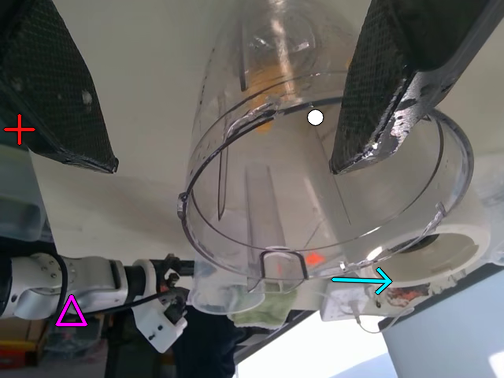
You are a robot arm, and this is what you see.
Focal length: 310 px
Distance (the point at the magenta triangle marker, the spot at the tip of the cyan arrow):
0.333 m
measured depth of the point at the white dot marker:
0.298 m
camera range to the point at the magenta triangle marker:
0.344 m
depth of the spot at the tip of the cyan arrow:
0.278 m
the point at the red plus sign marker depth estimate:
0.065 m
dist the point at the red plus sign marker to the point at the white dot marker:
0.263 m
